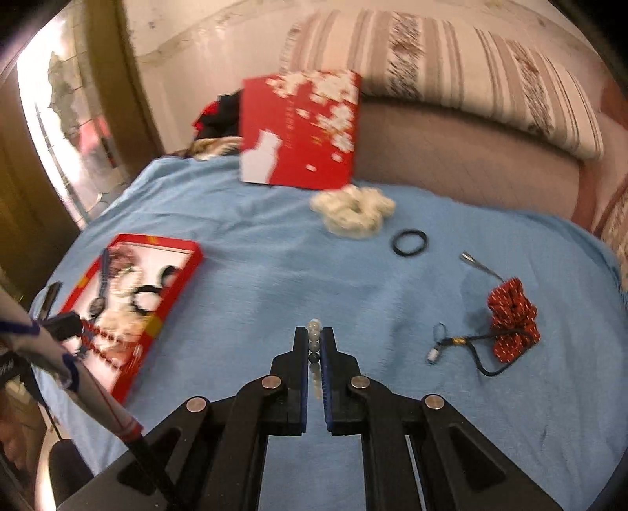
what's the gap in depth from point (495,341) to point (475,260)
Measure in cm.
Answer:
About 7.8 cm.
Please identify which of point (301,351) and point (228,204) is nearest the camera.
Answer:
Point (301,351).
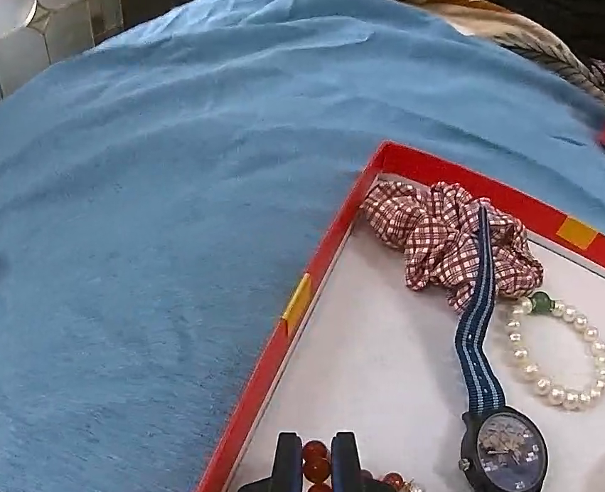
Please identify which of point (28,19) and point (542,465) is nearest the camera.
Answer:
Point (542,465).
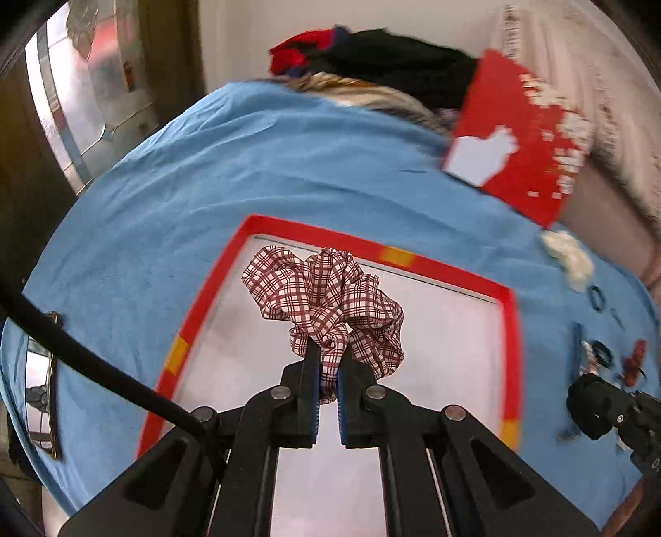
Please identify which of point (338,75) and point (210,127) is nearest the camera.
Answer:
Point (210,127).
